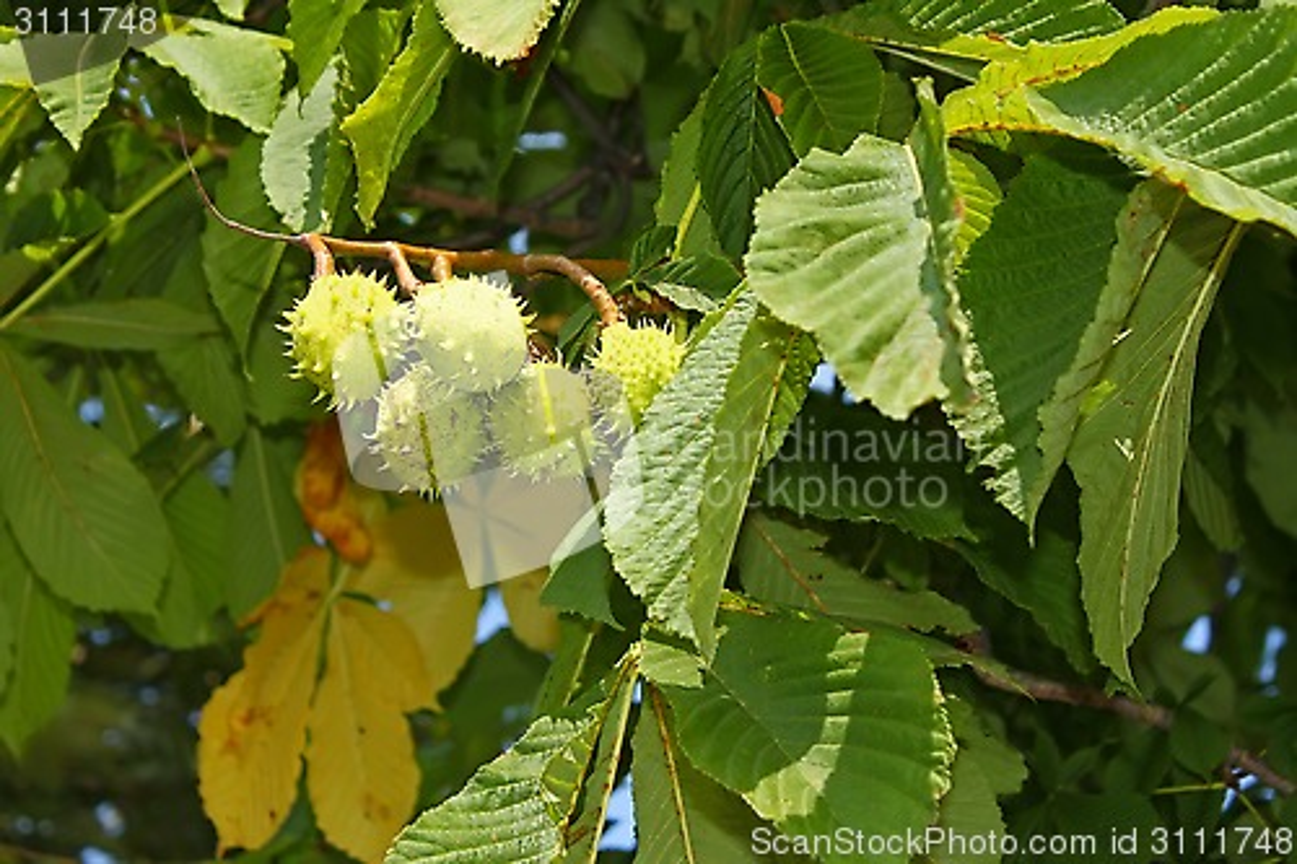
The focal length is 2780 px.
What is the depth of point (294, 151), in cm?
116.8
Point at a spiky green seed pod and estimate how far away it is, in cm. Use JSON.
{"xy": [346, 336], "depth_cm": 101.7}
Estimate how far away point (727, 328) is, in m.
0.941
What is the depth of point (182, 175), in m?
1.480
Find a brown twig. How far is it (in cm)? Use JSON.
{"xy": [439, 260], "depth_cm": 103.3}
